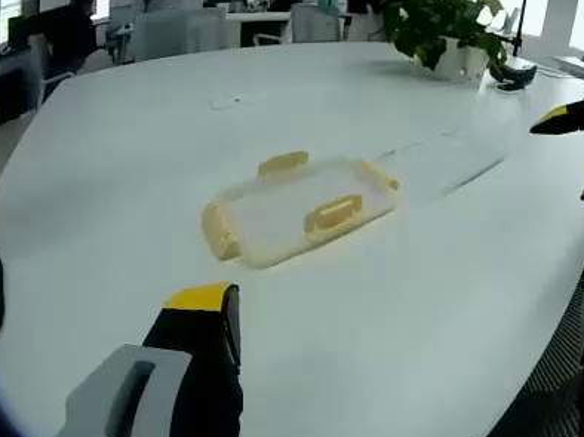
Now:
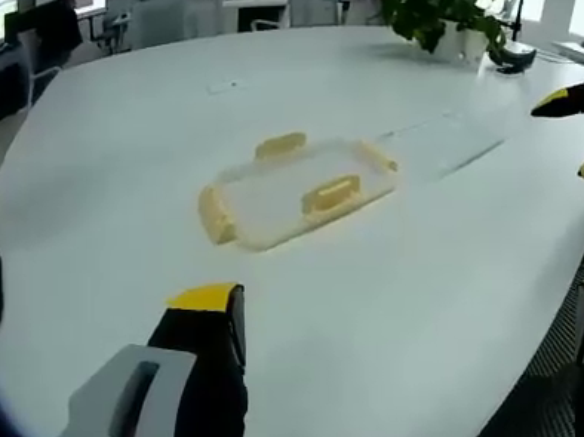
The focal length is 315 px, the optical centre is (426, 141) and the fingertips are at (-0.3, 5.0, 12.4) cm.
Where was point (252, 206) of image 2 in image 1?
[256, 223]
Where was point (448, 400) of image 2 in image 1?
[448, 413]
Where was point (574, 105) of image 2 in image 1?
[573, 122]
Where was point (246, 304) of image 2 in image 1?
[242, 306]
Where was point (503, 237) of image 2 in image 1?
[503, 256]
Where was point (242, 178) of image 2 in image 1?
[245, 195]
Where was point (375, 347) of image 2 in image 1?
[376, 362]
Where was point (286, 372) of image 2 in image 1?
[287, 384]
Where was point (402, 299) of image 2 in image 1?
[403, 316]
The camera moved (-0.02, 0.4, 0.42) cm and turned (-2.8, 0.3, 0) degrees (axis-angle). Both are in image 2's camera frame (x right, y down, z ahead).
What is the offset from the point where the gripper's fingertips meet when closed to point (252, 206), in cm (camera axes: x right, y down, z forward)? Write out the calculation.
In image 1: (256, 223)
Lens distortion: too large to triangulate
Depth ≈ 25.2 cm
Right of the camera ≈ -15.8 cm
Down from the camera ≈ 5.9 cm
From the fingertips = (right, down, depth) - fingertips = (-15.8, 5.9, 25.2) - (-0.3, 5.0, 12.4) = (-15.5, 0.9, 12.8) cm
Is that point where the fingertips would close? no
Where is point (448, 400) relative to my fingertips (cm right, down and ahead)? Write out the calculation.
In image 1: (448, 413)
Lens distortion: too large to triangulate
Depth ≈ 13.8 cm
Right of the camera ≈ 1.3 cm
Down from the camera ≈ 15.3 cm
From the fingertips = (right, down, depth) - fingertips = (1.3, 15.3, 13.8) - (-0.3, 5.0, 12.4) = (1.6, 10.3, 1.4) cm
Is that point where the fingertips would close? no
